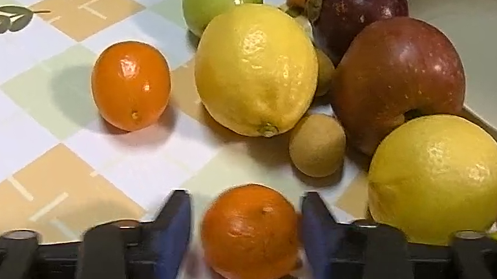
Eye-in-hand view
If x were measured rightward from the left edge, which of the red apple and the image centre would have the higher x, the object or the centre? The object.
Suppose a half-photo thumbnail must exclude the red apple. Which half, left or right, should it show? Left.
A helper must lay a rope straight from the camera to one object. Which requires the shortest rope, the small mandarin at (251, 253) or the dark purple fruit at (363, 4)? The small mandarin.
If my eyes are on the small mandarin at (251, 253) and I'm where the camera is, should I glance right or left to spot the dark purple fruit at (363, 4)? Right.
